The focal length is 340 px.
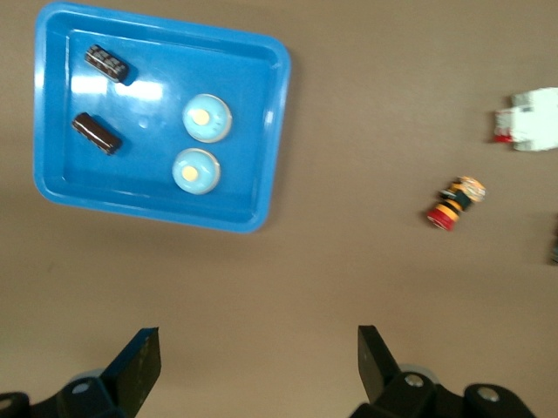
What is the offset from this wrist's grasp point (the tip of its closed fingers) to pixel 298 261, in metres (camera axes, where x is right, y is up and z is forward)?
(0.038, -0.019, 0.356)

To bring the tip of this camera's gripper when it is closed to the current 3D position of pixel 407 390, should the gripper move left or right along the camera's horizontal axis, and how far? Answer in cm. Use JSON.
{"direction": "right", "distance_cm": 4.9}

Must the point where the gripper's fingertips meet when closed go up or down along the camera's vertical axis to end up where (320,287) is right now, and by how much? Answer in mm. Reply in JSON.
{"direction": "down", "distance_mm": 61}

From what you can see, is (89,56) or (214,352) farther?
(214,352)

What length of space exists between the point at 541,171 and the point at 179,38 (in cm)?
54.1

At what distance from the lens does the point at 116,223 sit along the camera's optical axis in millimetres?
516

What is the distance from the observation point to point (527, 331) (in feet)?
1.746

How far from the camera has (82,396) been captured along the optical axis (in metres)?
0.099

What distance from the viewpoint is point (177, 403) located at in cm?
57.8

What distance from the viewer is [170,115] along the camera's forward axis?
47.9cm

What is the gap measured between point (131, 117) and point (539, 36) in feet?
1.867

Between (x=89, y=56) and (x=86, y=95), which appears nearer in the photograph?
(x=89, y=56)

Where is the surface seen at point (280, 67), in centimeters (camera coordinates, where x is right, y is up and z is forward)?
(-0.1, 18.5, 43.5)

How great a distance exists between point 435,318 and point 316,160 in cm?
31.4

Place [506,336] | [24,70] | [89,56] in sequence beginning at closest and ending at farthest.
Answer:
[89,56] < [24,70] < [506,336]

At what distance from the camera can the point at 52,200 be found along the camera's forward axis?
1.565 ft

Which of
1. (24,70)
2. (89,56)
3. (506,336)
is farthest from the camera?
(506,336)

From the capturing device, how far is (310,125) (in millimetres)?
479

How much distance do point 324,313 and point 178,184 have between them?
30.0 cm

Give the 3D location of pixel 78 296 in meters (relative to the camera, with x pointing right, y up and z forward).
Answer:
(-0.329, -0.140, 0.543)

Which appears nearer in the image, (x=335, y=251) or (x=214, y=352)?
(x=335, y=251)

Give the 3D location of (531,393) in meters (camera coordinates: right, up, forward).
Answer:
(0.414, -0.303, 0.554)

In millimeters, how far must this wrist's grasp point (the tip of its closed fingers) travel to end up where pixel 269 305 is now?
383

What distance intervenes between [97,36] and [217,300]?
419 mm

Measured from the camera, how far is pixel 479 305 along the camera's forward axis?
0.526m

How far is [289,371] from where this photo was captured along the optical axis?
1.834 feet

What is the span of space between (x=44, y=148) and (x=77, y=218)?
4.43 inches
